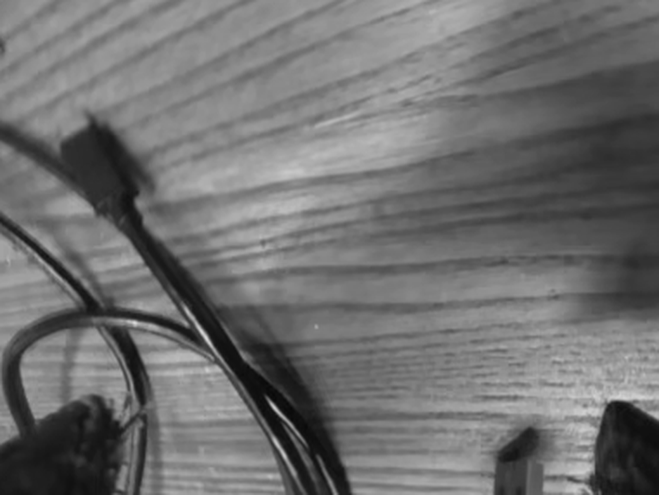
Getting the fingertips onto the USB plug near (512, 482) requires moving 3 centimetres right, 4 centimetres down and 2 centimetres forward.
